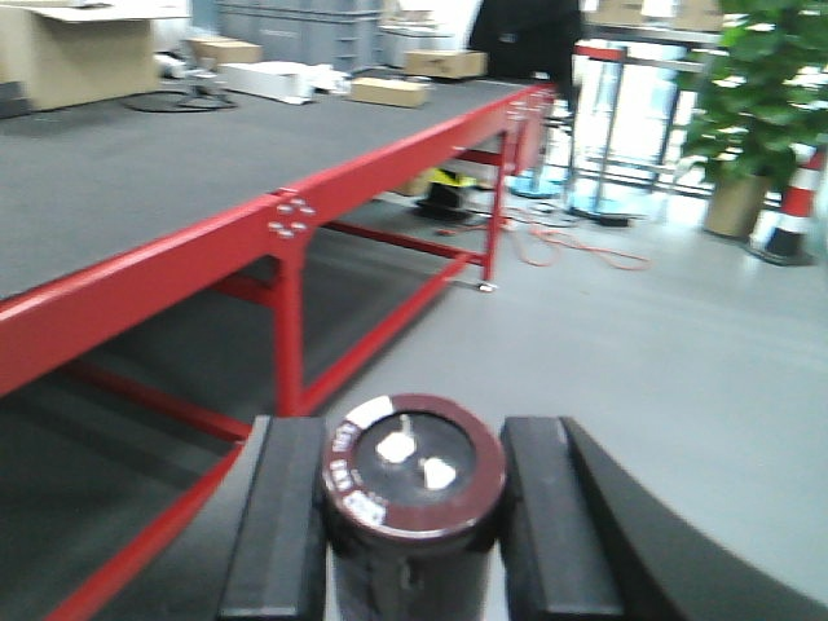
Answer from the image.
Input: Which vertical line of a 3x3 composition grid lies closer to the leafy green plant: right or left?
Output: Right
Input: If each object's y is its pixel distance from the top edge of the image, which is farther from zero, the leafy green plant or the cylindrical capacitor?
Output: The cylindrical capacitor
Input: After rotating the image 360 degrees, does the cylindrical capacitor appear to the left of the leafy green plant?
Output: Yes
Input: For the quickest grab of the bigger open carton at pixel column 78, row 53, should the gripper parked at the right or left edge of the picture be used?
Output: Left
Input: After rotating the image 180 degrees, would the striped traffic cone be shown lower than the leafy green plant?
Output: No
Input: Should the photographer's focus distance for the cylindrical capacitor be set nearer or farther compared with that for the leafy green plant?
Output: Nearer
